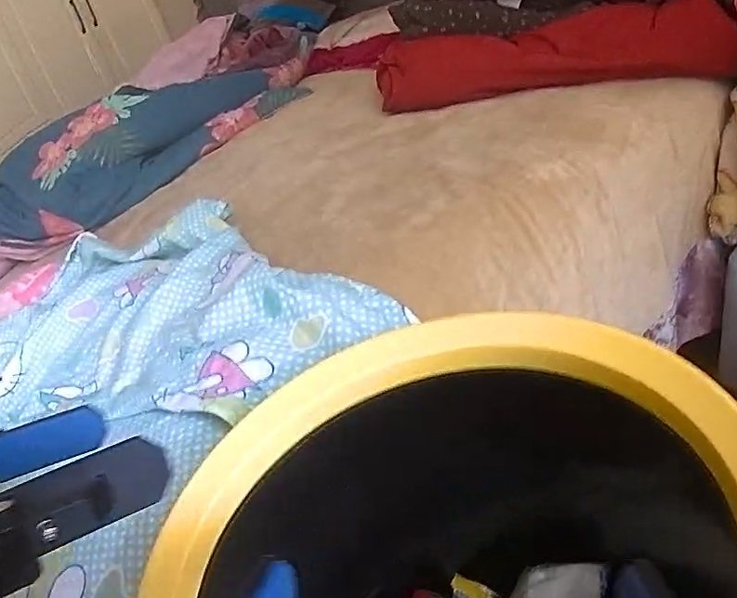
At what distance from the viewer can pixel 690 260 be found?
26.31 inches

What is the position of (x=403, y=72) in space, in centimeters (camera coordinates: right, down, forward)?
(3.9, -32.5, 76.9)

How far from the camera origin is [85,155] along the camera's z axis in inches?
39.15

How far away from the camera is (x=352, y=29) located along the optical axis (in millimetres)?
1429

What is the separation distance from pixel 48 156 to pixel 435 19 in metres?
0.812

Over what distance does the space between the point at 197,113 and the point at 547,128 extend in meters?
0.771

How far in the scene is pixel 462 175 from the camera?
52.5 centimetres

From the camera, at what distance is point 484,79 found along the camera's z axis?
71.1cm

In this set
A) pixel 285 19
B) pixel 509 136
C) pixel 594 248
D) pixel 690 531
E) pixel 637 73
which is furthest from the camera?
pixel 285 19

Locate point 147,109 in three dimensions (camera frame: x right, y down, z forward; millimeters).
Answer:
(-442, -393, 1036)

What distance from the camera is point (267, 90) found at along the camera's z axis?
47.30 inches

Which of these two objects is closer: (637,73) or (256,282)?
(256,282)

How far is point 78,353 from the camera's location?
20.13 inches

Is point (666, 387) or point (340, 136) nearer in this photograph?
point (666, 387)

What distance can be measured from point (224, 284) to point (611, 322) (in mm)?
360

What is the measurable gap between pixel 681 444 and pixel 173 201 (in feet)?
2.750

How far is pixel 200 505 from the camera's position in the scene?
0.255 meters

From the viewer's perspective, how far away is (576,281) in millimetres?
471

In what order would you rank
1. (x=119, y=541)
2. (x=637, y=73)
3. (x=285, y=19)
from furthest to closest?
(x=285, y=19)
(x=637, y=73)
(x=119, y=541)

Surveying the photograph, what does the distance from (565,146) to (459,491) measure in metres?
0.362

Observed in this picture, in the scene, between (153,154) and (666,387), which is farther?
(153,154)

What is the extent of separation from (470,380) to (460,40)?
0.616 m

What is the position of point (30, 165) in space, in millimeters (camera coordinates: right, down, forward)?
(-737, -327, 1068)
